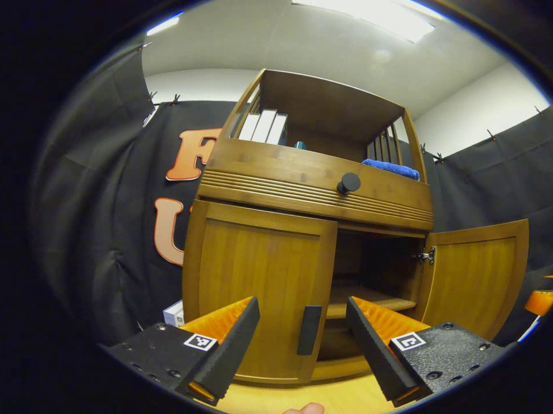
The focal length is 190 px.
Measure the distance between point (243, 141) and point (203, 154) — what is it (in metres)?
0.47

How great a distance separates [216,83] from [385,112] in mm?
1659

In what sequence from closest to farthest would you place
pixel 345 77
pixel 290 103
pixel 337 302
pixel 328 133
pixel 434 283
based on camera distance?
pixel 434 283 < pixel 337 302 < pixel 290 103 < pixel 328 133 < pixel 345 77

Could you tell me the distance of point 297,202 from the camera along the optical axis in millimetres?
329

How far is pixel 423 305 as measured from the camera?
0.915 ft

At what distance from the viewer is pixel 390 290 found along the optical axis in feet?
1.39

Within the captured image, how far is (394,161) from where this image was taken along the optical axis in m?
0.56

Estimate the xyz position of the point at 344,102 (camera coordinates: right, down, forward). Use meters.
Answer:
(0.249, -0.472, 0.580)

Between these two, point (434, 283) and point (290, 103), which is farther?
point (290, 103)

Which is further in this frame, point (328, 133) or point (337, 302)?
point (328, 133)

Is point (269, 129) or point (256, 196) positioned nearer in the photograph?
point (256, 196)

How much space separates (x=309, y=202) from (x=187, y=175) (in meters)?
0.61

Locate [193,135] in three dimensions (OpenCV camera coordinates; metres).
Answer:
(-0.410, -0.384, 0.765)

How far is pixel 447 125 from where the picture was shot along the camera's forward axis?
121.8cm

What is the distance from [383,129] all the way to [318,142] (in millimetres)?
311

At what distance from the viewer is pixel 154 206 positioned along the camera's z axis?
0.70m

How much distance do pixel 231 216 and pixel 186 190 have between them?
50.3 cm

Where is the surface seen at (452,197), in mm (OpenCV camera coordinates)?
(1086, -76, 759)

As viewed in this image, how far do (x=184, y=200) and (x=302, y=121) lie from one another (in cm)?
63.4

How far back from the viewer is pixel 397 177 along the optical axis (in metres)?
0.36

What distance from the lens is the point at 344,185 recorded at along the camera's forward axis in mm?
309

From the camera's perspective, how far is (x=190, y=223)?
0.30 meters

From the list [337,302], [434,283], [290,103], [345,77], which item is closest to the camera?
[434,283]
